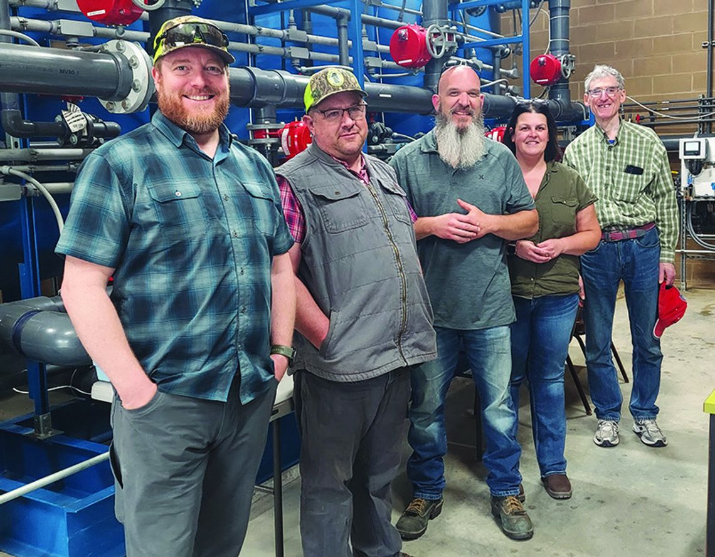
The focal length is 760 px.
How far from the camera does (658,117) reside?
275 inches

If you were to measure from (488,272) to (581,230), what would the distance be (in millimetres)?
513

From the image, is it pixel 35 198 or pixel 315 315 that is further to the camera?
pixel 35 198

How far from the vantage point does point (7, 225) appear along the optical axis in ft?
9.78

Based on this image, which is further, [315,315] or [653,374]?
[653,374]

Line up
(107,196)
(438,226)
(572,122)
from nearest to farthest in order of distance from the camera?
(107,196) → (438,226) → (572,122)

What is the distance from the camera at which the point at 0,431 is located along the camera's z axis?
2.80m

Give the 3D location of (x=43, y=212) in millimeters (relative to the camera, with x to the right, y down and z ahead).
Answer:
(-1287, -270, 3123)

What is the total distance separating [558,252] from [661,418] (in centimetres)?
141

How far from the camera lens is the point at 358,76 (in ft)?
10.3

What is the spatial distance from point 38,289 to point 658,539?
2.32 metres

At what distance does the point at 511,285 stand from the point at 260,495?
1.19 m

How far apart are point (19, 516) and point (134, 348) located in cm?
133

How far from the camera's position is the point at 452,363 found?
7.89 ft

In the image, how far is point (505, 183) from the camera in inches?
91.9

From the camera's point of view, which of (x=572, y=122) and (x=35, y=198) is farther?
(x=572, y=122)

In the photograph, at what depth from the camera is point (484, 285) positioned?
7.59 feet

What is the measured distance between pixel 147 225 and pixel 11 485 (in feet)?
4.84

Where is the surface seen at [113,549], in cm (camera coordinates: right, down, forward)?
(-76, 84, 236)

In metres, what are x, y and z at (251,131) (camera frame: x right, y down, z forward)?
(-0.48, -0.67, 3.47)

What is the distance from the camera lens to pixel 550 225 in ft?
8.38

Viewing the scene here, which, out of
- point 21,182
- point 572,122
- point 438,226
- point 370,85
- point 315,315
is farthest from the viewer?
point 572,122

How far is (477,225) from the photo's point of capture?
2.23m
